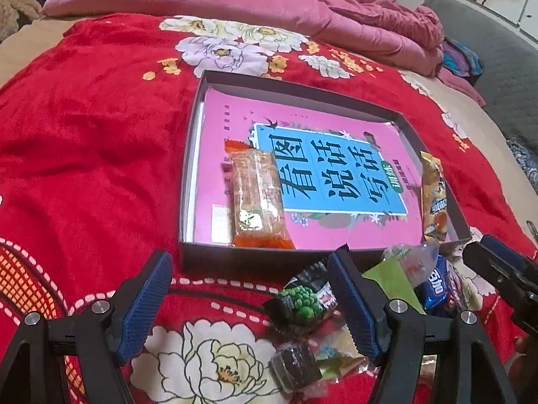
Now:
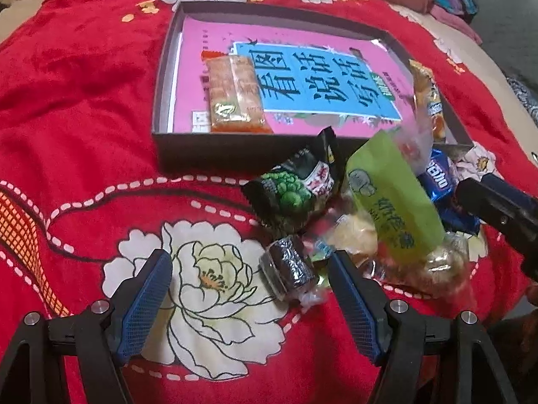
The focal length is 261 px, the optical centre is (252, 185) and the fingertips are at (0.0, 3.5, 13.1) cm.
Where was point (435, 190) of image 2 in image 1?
[431, 295]
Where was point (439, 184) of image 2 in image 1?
[436, 290]
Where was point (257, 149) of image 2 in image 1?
[276, 259]
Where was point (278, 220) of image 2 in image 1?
[291, 327]
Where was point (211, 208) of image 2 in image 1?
[229, 309]
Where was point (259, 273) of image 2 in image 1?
[269, 368]
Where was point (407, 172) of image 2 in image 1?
[409, 289]
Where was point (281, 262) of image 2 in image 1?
[291, 365]
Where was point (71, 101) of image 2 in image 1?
[89, 166]
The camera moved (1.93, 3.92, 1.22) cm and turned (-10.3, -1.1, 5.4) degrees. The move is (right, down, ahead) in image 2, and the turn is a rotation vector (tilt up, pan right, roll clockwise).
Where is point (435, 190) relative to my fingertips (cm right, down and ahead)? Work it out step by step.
In image 1: (431, 295)
Lens distortion: too large to triangulate
Estimated depth ~ 14.7 cm
Right of the camera ~ 12.5 cm
Down from the camera ~ 0.3 cm
From the fingertips = (right, down, depth) - fingertips = (12.5, 0.3, 14.7) - (0.0, 3.5, 13.1) = (12.5, -3.2, 1.6) cm
Between the fingers? no
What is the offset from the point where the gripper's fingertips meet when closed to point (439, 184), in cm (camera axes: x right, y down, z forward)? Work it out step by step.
In image 1: (436, 290)
Lens distortion: too large to triangulate
Estimated depth ~ 14.7 cm
Right of the camera ~ 12.9 cm
Down from the camera ~ -0.1 cm
From the fingertips = (right, down, depth) - fingertips = (12.9, -0.1, 14.7) - (0.0, 3.5, 13.1) = (12.9, -3.6, 1.6) cm
Between the fingers? no
